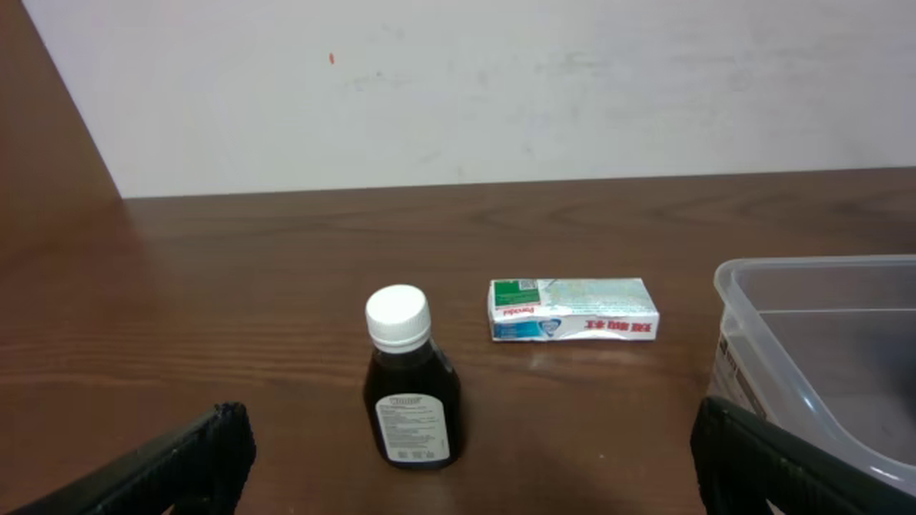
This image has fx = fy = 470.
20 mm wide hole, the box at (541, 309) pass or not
No.

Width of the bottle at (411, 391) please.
About 47 mm.

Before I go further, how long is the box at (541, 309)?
About 119 mm.

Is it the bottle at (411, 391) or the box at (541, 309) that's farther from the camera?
The box.

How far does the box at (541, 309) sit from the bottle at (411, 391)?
About 135 mm.

